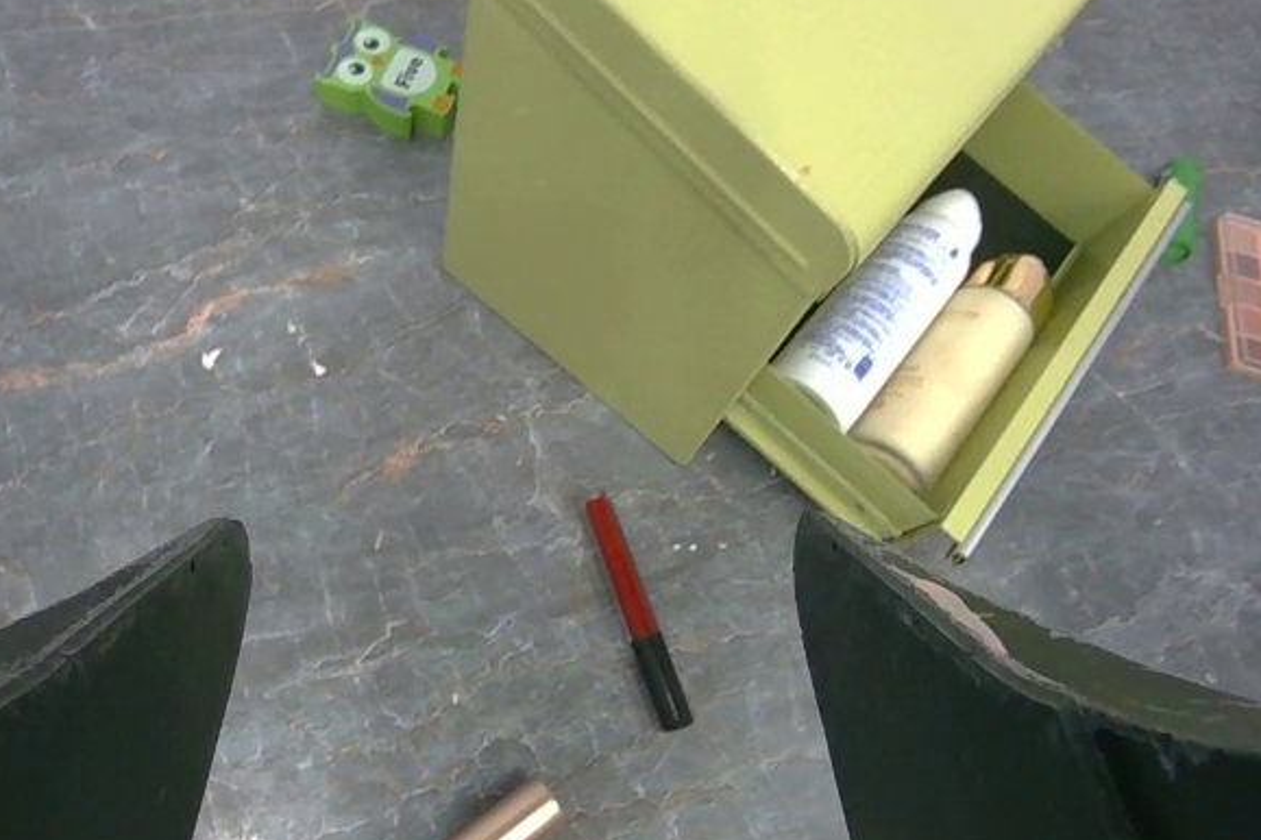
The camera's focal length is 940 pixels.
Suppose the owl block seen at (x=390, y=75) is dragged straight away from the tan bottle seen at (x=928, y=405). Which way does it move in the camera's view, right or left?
left
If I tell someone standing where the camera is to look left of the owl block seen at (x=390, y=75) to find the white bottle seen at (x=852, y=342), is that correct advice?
no
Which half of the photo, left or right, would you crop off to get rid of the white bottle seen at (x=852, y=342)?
right
